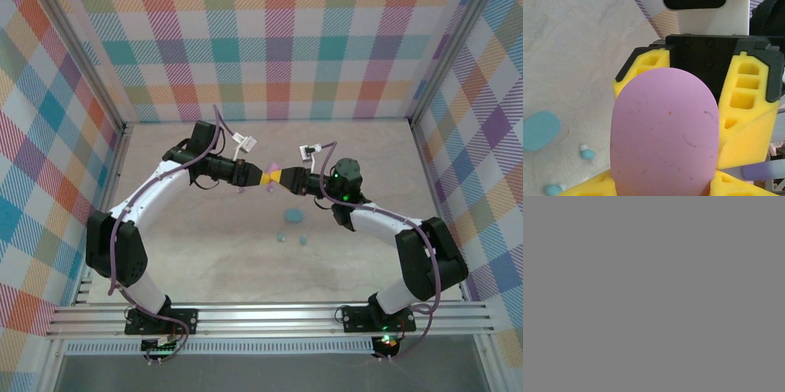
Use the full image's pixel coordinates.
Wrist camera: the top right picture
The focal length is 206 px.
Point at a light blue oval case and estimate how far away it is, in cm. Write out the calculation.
Location: (536, 131)
Endpoints: (527, 119), (545, 145)
Span in pixels = √((545 − 527)² + (145 − 119)²) = 32 px
True span ≈ 4.0 cm
Depth = focal length × true span ÷ span in pixels = 206 × 4.0 ÷ 32 = 25.8 cm
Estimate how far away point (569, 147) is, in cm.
31.6
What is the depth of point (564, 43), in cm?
36.5
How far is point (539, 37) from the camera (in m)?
0.33
